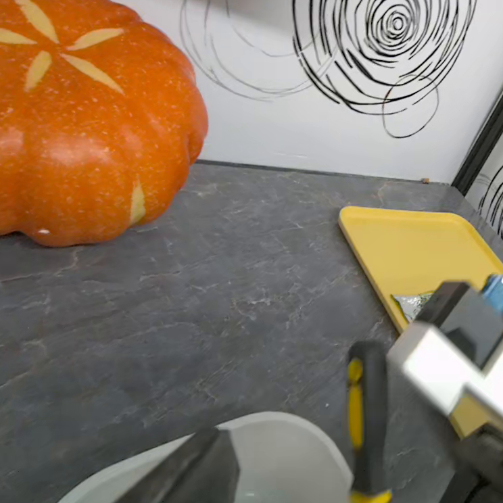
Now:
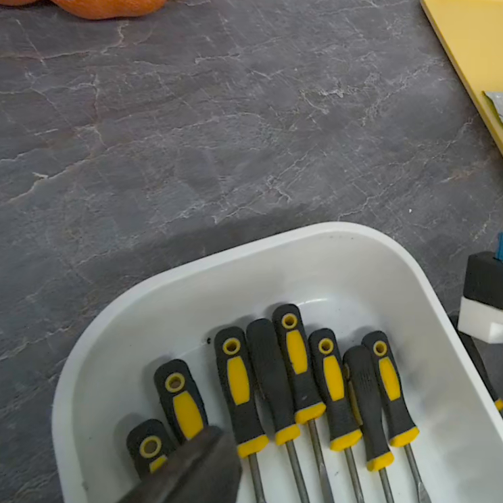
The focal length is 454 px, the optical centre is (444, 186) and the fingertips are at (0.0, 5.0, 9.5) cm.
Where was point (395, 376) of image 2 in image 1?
out of view
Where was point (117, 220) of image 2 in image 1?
[51, 428]
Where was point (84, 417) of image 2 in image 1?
out of view
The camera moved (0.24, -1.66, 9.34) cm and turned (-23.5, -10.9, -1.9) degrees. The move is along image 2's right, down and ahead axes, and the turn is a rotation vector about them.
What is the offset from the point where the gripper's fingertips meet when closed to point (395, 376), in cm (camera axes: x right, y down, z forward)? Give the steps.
Same point in image 1: out of view, so can't triangulate
Estimated depth: about 26.6 cm
Right of the camera: about -2.9 cm
Down from the camera: about 10.4 cm
From the fingertips = (right, down, depth) - fingertips = (-2.9, 10.4, 26.6) - (0.0, 5.0, 9.5) = (-2.9, 5.4, 17.1) cm
Between the fingers? no
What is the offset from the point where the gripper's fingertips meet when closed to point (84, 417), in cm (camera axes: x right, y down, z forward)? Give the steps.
Same point in image 1: out of view, so can't triangulate
Estimated depth: about 17.6 cm
Right of the camera: about -14.0 cm
Down from the camera: about 8.4 cm
From the fingertips = (right, down, depth) - fingertips = (-14.0, 8.4, 17.6) - (0.0, 5.0, 9.5) = (-14.0, 3.4, 8.1) cm
Between the fingers? no
